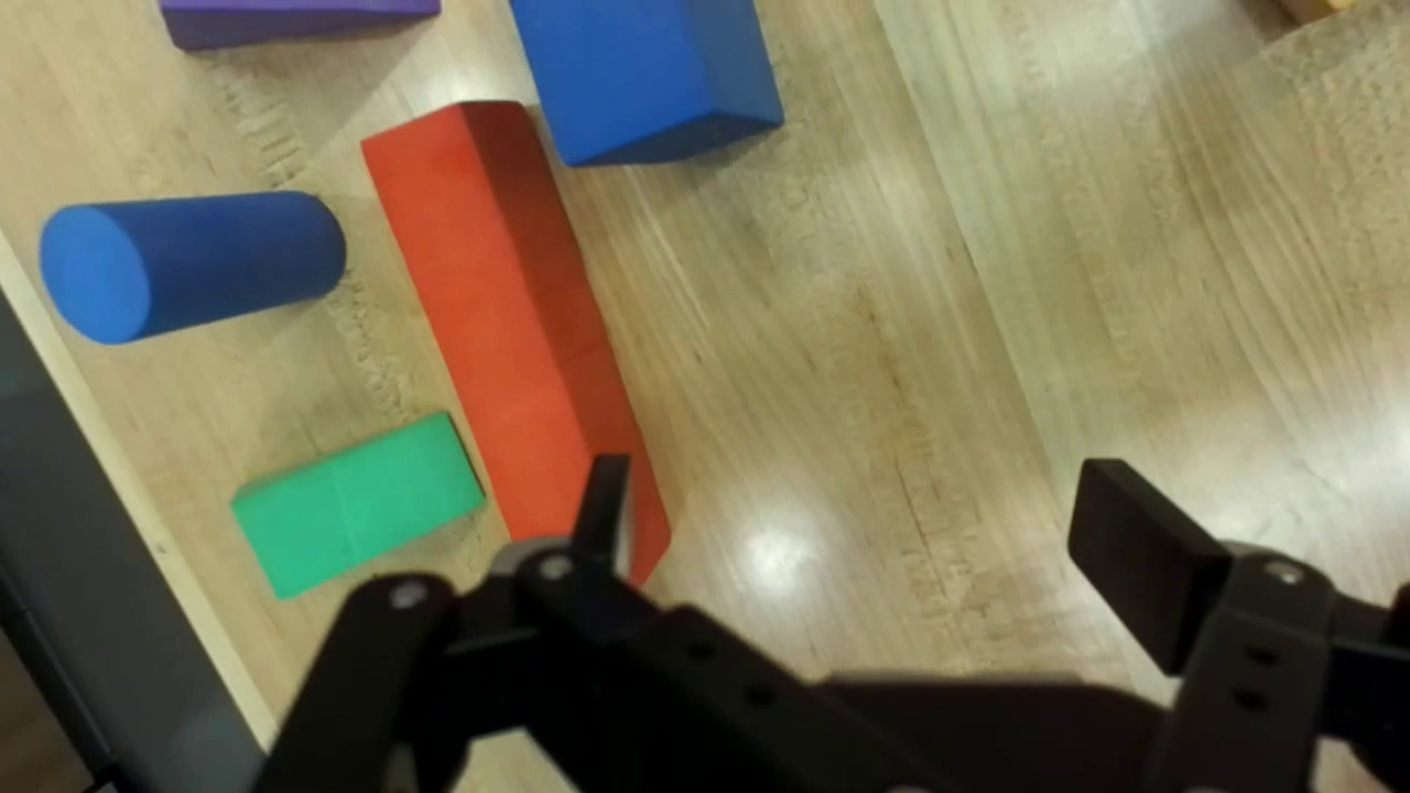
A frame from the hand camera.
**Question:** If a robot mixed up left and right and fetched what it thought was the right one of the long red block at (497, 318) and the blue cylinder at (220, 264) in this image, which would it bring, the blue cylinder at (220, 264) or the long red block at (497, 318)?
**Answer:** the blue cylinder

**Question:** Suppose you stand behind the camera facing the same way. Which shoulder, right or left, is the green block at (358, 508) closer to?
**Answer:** left

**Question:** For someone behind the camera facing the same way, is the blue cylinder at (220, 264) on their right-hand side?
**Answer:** no

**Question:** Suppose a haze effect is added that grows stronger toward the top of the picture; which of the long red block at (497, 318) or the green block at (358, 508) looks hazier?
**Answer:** the long red block

